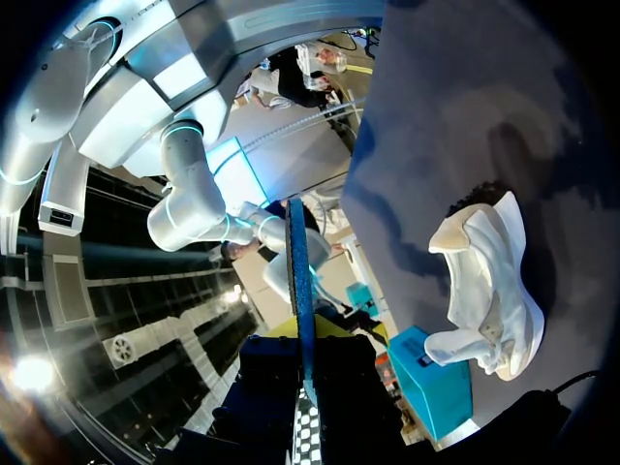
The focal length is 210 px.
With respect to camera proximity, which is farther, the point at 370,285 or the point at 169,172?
the point at 370,285

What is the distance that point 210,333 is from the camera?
468.3cm

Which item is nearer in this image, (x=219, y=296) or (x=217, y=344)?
(x=217, y=344)

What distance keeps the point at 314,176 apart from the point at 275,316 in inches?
66.29

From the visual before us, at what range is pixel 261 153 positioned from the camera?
223.9 centimetres

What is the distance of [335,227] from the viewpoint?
1661 millimetres

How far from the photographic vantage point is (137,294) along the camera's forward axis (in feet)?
10.004

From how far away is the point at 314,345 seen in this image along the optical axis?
0.258 ft

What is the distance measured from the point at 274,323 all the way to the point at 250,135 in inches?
91.15

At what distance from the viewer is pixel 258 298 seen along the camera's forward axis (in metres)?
2.267

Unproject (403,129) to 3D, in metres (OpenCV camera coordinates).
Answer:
(0.167, -0.190, 0.296)

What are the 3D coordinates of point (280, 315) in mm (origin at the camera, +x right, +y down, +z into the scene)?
(-330, 920, 2284)

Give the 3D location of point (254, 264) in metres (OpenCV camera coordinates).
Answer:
(-0.609, 0.311, 2.239)

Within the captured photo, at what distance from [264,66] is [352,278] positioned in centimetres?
269.6

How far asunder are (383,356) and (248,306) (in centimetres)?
458.8

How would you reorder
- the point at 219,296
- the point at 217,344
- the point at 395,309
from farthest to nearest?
the point at 219,296 → the point at 217,344 → the point at 395,309

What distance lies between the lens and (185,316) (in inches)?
163.63

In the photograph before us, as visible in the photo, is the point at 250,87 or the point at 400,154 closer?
the point at 400,154

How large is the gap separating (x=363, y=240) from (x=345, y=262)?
1.337 meters

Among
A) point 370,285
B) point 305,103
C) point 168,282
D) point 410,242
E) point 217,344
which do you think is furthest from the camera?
point 217,344

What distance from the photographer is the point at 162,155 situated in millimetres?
391

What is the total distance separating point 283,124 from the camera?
2259 mm

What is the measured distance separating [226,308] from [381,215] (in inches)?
249.47
